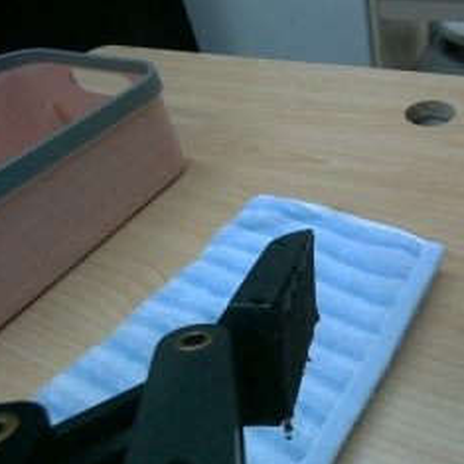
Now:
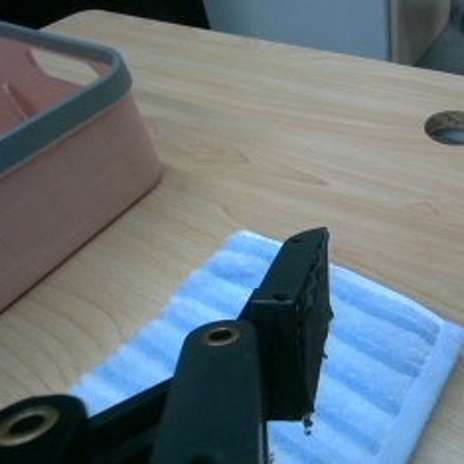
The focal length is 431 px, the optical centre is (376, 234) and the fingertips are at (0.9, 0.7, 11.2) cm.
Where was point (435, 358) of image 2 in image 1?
[420, 266]
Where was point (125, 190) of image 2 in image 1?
[159, 174]
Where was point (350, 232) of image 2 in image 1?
[347, 194]
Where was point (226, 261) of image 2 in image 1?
[248, 217]
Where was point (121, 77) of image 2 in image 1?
[154, 82]
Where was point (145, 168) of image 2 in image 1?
[173, 158]
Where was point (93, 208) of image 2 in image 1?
[134, 189]
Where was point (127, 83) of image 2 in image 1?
[159, 87]
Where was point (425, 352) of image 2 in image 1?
[412, 262]
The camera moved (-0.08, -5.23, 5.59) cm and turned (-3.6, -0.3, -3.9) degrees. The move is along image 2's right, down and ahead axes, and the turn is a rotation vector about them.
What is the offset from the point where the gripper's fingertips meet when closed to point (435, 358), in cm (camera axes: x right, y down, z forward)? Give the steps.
Match in image 1: (420, 266)
Lens distortion: small
Without the rotation = (420, 266) rotated by (3.6, 0.3, 3.9) degrees = (421, 242)
Disparity in y = 242 - 358 = -116 px
Pixels from centre = 242 - 234 = 8 px
Depth = (focal length * move down - pixels from centre * move ahead) / disparity = (431 * (-5.23) - 8 * 5.59) / (-116) = (-2254.13 - 44.72) / (-116) = -2298.85 / (-116) = 19.8 cm
Right of the camera = (x - centre x) * depth / focal length = (435 - 376) * 19.8 / 431 = 2.7 cm
Down from the camera = (y - centre y) * depth / focal length = (358 - 234) * 19.8 / 431 = 5.7 cm
Offset = (right, down, depth) - fingertips = (2.7, 5.7, 19.8) - (0.9, 0.7, 11.2) = (1.8, 5.0, 8.6) cm
Between the fingers? no
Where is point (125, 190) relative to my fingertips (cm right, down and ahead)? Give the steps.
Match in image 1: (159, 174)
Lens distortion: small
Without the rotation = (159, 174) rotated by (3.6, 0.3, 3.9) degrees = (165, 132)
Disparity in y = 132 - 190 = -58 px
Pixels from centre = 132 - 234 = -102 px
Depth = (focal length * move down - pixels from centre * move ahead) / disparity = (431 * (-5.23) - (-102) * 5.59) / (-58) = (-2254.13 - (-570.18)) / (-58) = -1683.95 / (-58) = 29.0 cm
Right of the camera = (x - centre x) * depth / focal length = (125 - 376) * 29.0 / 431 = -16.9 cm
Down from the camera = (y - centre y) * depth / focal length = (190 - 234) * 29.0 / 431 = -3.0 cm
Offset = (right, down, depth) - fingertips = (-16.9, -3.0, 29.0) - (0.9, 0.7, 11.2) = (-17.8, -3.7, 17.8) cm
Between the fingers? no
